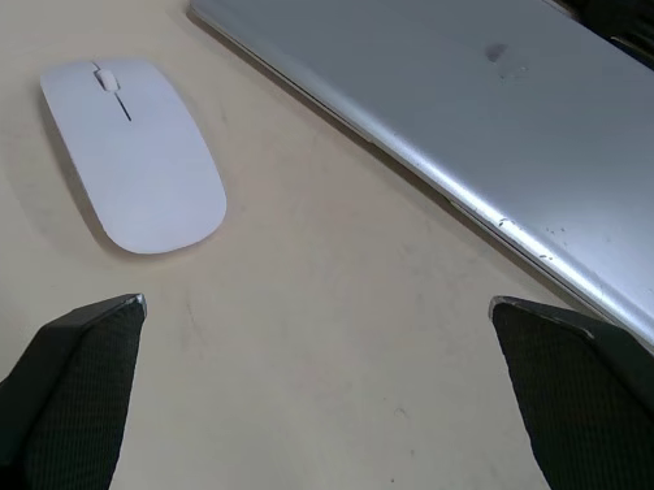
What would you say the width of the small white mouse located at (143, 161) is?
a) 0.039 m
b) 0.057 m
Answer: b
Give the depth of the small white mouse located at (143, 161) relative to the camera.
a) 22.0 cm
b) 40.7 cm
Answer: a
